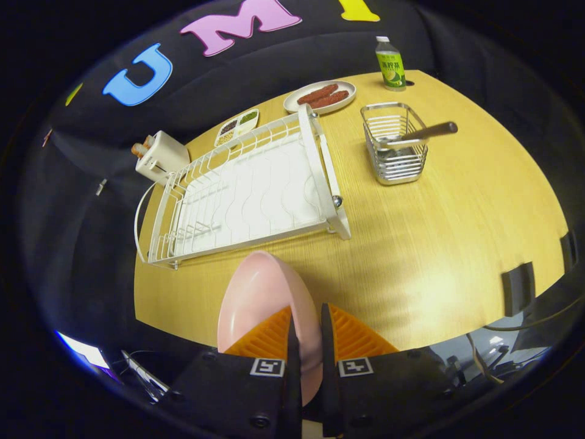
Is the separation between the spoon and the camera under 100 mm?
no
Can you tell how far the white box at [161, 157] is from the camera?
about 455 mm
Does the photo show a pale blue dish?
no
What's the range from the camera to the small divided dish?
about 527 mm
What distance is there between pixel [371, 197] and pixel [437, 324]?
about 225 mm
